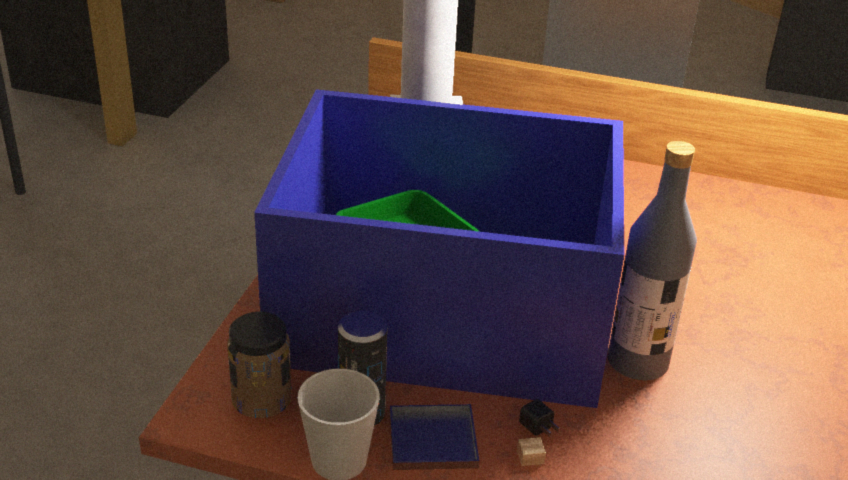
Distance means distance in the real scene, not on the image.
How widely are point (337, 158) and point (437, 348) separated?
0.34 meters

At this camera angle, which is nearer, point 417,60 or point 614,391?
point 614,391

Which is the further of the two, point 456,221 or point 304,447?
point 456,221

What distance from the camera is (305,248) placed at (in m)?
1.20

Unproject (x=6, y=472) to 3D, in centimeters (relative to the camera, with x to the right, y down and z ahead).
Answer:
(-83.1, 46.3, 216.6)

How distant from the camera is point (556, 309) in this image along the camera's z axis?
1.20 m

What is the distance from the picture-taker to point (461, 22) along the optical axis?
306.5cm

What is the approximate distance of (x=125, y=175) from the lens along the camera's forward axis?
10.159 ft

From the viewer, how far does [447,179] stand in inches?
57.57

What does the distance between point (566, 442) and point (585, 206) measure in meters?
0.36

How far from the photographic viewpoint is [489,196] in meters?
1.47

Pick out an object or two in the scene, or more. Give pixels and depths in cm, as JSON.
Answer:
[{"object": "block", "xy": [531, 451], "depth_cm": 118.4}, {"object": "cup", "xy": [338, 405], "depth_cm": 118.5}]

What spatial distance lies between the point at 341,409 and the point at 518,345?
8.38 inches

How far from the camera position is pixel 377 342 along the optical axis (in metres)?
1.16

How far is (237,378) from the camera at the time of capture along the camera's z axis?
3.945 feet

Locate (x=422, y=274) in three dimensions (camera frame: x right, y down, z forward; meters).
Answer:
(-0.002, 0.038, 1.198)

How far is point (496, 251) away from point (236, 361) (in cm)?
30.8

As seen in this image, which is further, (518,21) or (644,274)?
(518,21)
